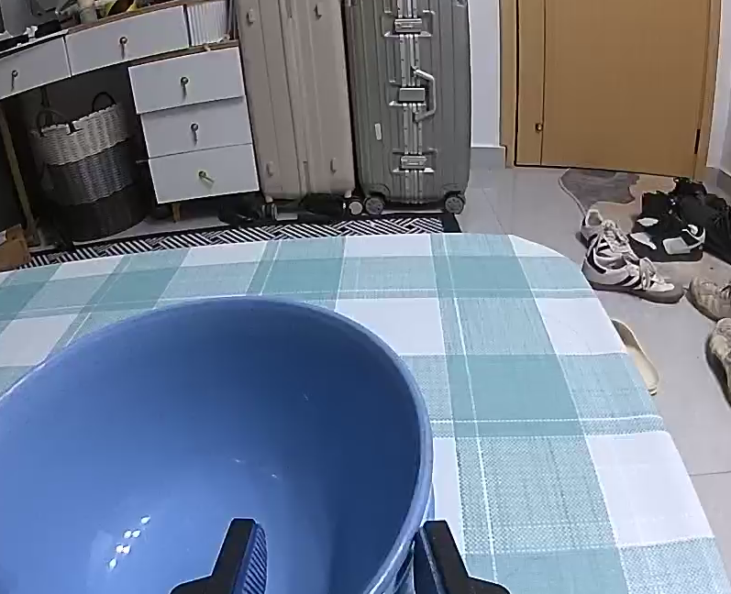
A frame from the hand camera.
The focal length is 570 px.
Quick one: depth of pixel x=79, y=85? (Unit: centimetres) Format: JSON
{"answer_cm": 188}
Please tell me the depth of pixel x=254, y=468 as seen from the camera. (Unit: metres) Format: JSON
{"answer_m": 0.22}
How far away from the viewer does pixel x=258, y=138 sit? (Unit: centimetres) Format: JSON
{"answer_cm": 185}
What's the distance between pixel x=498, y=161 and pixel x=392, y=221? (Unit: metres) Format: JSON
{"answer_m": 0.83}
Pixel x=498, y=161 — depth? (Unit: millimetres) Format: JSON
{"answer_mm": 2443}
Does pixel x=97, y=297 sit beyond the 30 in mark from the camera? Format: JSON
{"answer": false}
